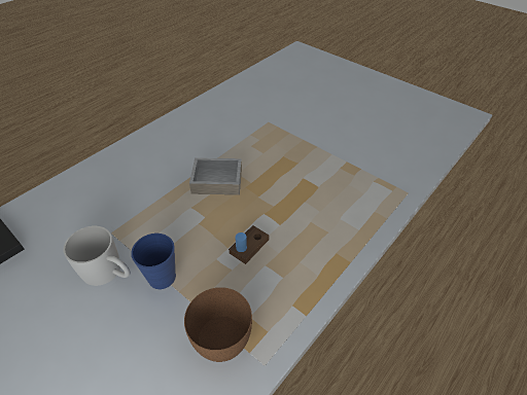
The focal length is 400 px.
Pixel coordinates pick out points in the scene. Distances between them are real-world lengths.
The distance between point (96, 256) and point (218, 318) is 11.6 inches.
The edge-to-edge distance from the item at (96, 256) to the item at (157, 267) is 0.7 inches.
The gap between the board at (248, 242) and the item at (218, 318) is 4.3 inches.
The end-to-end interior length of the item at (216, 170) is 3.9 inches.
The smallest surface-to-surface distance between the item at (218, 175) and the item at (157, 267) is 7.8 inches.
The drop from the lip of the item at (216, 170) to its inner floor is 1.1 inches.
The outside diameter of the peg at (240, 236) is 0.9 inches.
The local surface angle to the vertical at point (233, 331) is 90 degrees.
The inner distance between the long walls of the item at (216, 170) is 2.9 inches.
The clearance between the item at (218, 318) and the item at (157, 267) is 3.3 inches.
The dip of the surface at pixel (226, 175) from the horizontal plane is 0 degrees.
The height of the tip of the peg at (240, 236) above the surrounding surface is 1.4 inches.
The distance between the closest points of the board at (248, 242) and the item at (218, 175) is 4.3 inches.
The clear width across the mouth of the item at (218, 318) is 4.2 inches.
